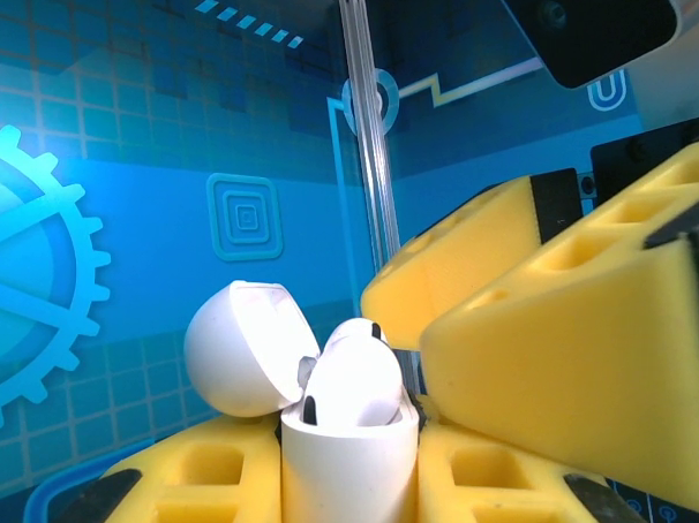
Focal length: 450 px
Query: How far away from the viewer does the white charging case at (351, 479) sit?
Result: The camera is 5.9 cm from the white charging case at (351, 479).
Query: What's the depth of the point at (227, 51) in this frame?
Result: Roughly 61.1 cm from the viewpoint.
Query: I wonder if the point at (84, 99) is further away from the camera than the point at (284, 8).
Result: No.
Query: The point at (30, 429) — depth?
Result: Roughly 39.2 cm from the viewpoint.
Query: Which is closest to the camera between the point at (446, 192) and the point at (178, 386)?
Result: The point at (178, 386), by the look of it.
Query: From this vantage point, how far off is the point at (133, 119)?
Result: Roughly 49.8 cm.
